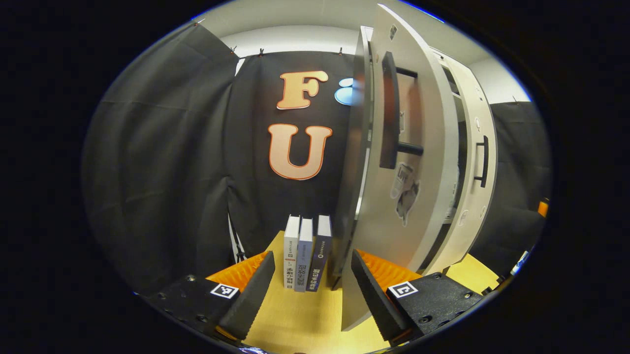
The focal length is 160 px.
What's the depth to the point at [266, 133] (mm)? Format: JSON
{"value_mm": 767}
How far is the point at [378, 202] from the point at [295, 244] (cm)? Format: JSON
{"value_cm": 22.5}
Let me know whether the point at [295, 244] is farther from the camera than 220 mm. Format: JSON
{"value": true}
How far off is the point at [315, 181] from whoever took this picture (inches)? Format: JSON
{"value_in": 30.2}
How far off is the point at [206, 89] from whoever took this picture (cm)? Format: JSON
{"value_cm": 52.2}
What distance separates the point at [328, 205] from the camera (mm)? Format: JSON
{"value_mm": 780}
